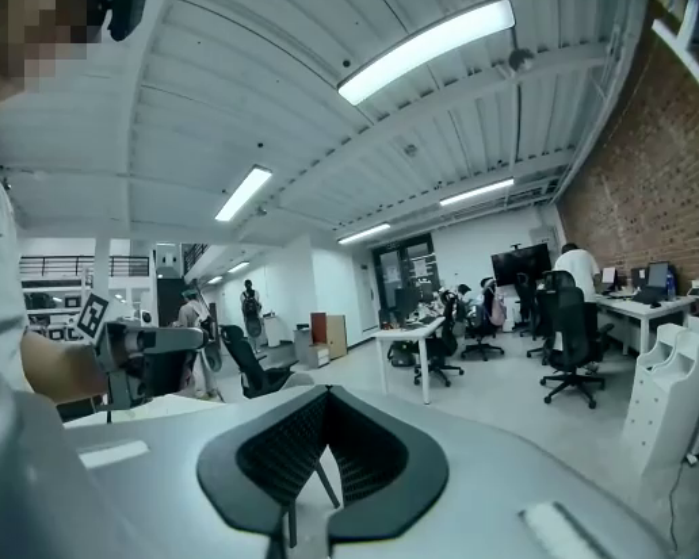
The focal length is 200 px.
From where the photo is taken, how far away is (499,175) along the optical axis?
2805mm

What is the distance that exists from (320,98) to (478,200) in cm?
353.9

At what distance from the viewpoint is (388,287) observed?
5.213m

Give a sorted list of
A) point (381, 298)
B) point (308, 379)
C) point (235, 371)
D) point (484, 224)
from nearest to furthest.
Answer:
point (308, 379)
point (235, 371)
point (484, 224)
point (381, 298)

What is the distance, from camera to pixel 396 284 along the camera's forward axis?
5084 millimetres

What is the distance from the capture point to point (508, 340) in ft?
10.607

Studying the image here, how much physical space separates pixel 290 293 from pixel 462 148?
13.819 feet

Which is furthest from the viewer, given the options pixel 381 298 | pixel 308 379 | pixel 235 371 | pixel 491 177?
pixel 381 298

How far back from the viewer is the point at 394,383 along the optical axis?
2505mm

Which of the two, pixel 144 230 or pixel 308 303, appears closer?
pixel 144 230

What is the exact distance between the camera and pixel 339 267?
4875 millimetres

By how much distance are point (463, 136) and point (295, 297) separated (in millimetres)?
4175

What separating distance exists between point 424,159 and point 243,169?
238.1 cm

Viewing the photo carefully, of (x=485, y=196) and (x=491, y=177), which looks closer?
(x=491, y=177)

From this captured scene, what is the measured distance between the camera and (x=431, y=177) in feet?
10.034

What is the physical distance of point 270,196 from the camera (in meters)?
2.896

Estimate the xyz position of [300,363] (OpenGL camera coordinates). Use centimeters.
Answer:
(-97.3, -168.6, -383.4)

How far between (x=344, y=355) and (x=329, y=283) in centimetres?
160.0

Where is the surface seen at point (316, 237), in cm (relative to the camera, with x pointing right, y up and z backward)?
(-72.8, 93.6, -444.6)

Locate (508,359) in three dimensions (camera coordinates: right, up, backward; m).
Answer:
(2.306, -1.124, -2.468)

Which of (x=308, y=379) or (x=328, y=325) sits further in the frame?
(x=328, y=325)

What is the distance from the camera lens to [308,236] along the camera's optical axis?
14.055ft

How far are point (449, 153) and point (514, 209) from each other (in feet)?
8.221
